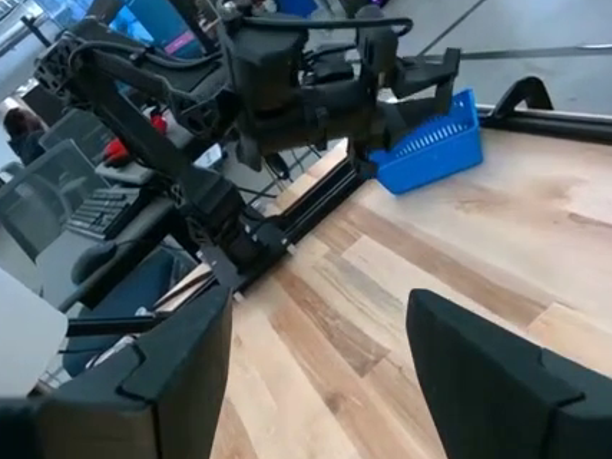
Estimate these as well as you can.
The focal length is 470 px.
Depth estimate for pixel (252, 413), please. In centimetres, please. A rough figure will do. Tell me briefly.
Somewhere near 52 centimeters.
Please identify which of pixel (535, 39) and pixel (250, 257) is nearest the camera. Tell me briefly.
pixel (250, 257)
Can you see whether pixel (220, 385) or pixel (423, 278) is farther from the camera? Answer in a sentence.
Pixel (423, 278), it's more distant.
